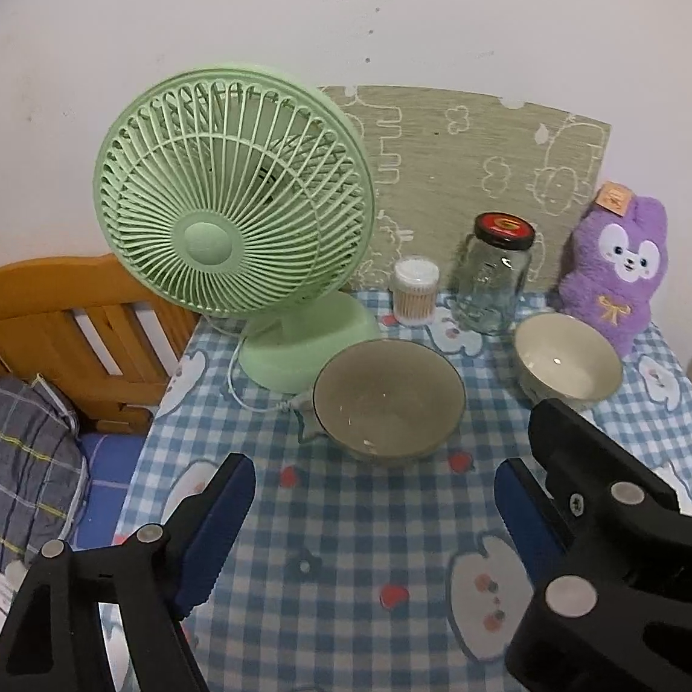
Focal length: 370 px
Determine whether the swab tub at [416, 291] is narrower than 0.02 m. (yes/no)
No.
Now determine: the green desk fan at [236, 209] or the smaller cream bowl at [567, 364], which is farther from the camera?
smaller cream bowl
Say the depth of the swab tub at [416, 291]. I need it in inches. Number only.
16.8
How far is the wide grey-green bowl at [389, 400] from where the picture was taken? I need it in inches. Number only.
13.7
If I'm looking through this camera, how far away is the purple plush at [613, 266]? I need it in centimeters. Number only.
37.5
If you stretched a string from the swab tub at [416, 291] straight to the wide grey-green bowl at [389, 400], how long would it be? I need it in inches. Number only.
5.7
